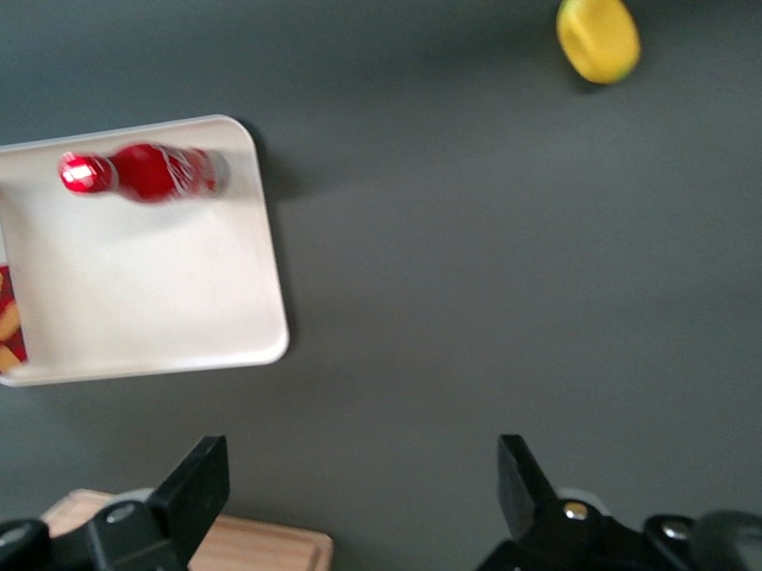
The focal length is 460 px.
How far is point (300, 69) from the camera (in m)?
0.453
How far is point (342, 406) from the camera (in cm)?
51.8
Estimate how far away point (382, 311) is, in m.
0.492
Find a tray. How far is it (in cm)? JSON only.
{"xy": [156, 299], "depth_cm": 51.2}
